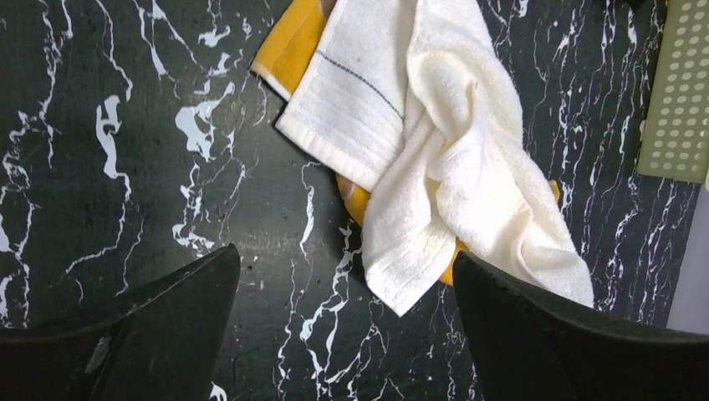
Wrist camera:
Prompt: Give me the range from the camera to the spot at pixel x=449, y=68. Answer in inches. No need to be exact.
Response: 12 inches.

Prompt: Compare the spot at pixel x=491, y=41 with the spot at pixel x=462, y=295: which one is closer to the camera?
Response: The spot at pixel x=462, y=295.

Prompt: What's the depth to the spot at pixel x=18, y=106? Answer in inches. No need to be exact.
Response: 8 inches.

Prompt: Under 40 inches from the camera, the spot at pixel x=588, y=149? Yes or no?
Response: Yes.

